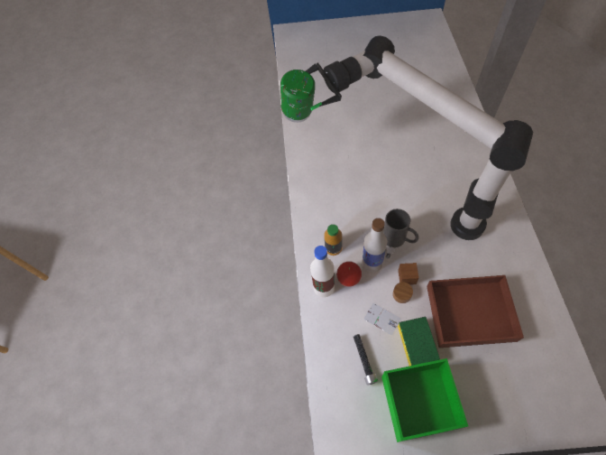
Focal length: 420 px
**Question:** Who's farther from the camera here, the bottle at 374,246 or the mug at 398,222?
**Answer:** the mug

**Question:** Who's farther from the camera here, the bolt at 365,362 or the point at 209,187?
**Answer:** the point at 209,187

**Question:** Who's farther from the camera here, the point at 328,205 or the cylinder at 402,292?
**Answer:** the point at 328,205

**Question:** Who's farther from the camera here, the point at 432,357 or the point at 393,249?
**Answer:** the point at 393,249

